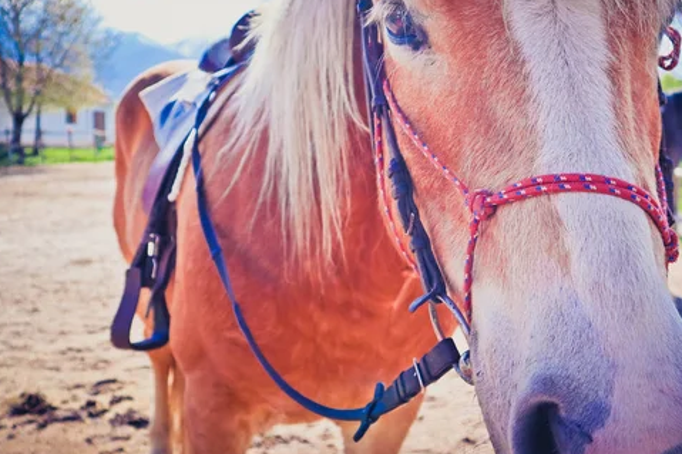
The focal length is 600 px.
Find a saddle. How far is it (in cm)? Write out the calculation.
Pixel: (163, 177)
Edges: (126, 347), (245, 14)
Apparent size = √((245 - 126)² + (347 - 14)²) = 354 px
Physical size ≈ 105.8 cm
Depth = focal length × physical size / apparent size = 600 × 105.8 / 354 = 179.3 cm
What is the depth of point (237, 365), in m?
1.42
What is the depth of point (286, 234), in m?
1.38
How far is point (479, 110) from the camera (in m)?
0.94
